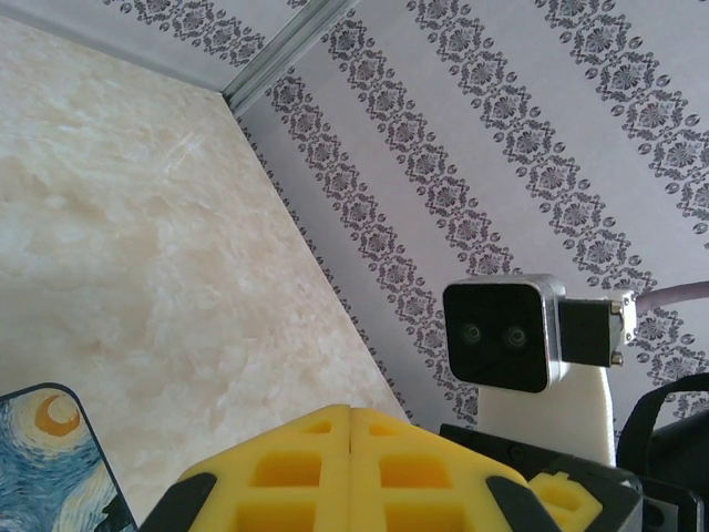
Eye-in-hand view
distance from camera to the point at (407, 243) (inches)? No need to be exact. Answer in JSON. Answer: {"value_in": 27}
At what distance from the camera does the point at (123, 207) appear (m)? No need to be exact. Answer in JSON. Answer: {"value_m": 0.41}
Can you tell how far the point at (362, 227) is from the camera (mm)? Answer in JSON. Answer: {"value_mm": 717}
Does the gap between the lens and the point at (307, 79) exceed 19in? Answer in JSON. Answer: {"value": true}
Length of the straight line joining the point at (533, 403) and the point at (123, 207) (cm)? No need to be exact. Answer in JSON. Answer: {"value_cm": 39}
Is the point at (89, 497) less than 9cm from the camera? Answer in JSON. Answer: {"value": false}
